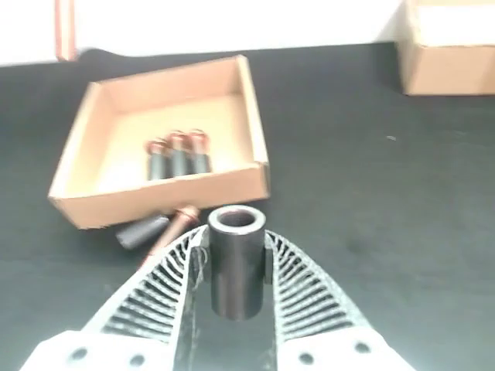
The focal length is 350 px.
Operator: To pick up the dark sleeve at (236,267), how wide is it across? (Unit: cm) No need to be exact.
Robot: Around 2cm, I'd say.
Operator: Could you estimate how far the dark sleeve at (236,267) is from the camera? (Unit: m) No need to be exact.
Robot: I'd estimate 0.12m.
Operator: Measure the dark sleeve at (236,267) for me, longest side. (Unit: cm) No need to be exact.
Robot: I'd guess 4cm.
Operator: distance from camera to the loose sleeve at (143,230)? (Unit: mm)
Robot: It's about 260mm away.
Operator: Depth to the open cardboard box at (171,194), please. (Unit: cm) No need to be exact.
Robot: Depth: 25cm.
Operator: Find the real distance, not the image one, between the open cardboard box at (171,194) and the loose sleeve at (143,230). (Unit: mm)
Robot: Roughly 35mm in a straight line.
